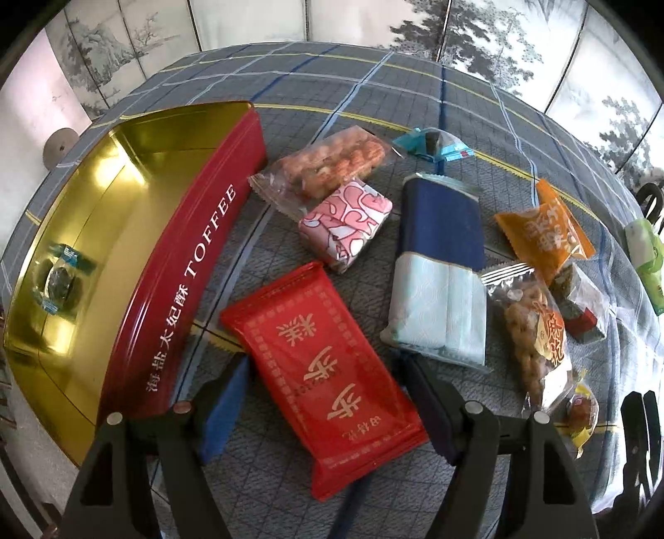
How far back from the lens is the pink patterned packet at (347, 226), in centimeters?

12.4 centimeters

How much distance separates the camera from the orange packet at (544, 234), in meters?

0.120 meters

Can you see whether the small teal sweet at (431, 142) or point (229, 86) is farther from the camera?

point (229, 86)

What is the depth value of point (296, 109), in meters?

0.208 meters

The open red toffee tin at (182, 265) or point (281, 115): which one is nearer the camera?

the open red toffee tin at (182, 265)

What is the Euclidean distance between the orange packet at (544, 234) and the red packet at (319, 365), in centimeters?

16.3 centimeters

